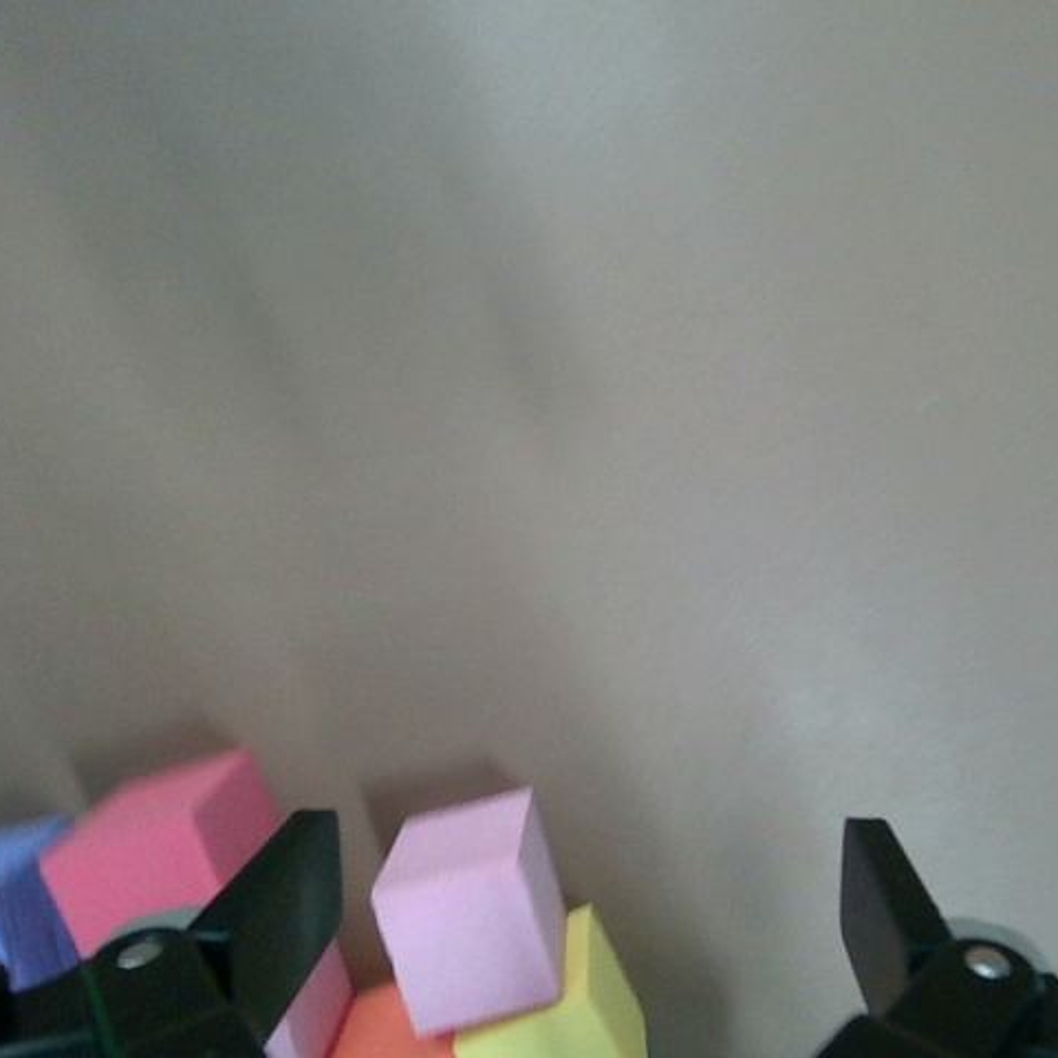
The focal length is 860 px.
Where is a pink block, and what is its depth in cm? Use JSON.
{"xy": [177, 832], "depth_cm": 31.7}
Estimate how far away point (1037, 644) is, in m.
0.38
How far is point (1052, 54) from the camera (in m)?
0.34
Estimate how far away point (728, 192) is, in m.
0.35
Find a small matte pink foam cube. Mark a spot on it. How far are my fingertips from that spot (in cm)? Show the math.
Where the fingertips would meet: at (592, 861), depth ≈ 16.4 cm
Small matte pink foam cube: at (470, 913), depth ≈ 31.3 cm
Ahead = object depth - fingertip depth = 31.3 - 16.4 = 14.9 cm
Right of the fingertips ≈ -5.4 cm
Down from the fingertips ≈ 7.6 cm
Straight-line distance = √(ahead² + right² + down²) = √(14.9² + (-5.4)² + 7.6²) = 17.6 cm
